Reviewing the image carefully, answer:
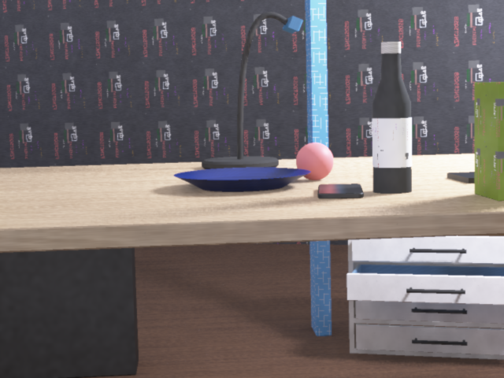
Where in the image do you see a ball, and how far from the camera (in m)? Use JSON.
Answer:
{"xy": [315, 161], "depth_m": 1.686}

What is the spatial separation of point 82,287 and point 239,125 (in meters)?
0.927

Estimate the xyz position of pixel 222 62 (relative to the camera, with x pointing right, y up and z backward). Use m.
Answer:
(-0.152, 0.653, -4.995)

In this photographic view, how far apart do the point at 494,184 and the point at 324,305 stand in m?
1.808

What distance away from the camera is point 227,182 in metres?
1.526

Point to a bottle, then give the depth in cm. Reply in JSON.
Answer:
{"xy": [391, 127], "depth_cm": 147.0}

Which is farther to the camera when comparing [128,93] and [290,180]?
[128,93]

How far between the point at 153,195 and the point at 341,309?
2.072 meters

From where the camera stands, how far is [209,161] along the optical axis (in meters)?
2.009

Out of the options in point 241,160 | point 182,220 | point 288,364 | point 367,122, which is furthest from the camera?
point 367,122

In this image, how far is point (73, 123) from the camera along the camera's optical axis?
5233 mm

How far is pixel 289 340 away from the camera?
10.181 ft

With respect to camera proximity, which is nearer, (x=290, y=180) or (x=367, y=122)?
(x=290, y=180)

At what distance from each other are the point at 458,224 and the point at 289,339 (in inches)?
76.16

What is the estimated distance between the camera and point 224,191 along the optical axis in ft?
5.143

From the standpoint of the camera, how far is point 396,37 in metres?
4.766

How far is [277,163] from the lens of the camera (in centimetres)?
202.0

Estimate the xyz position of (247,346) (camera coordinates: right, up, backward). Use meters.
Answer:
(-0.014, -0.496, -3.040)

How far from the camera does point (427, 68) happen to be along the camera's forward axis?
4746 millimetres
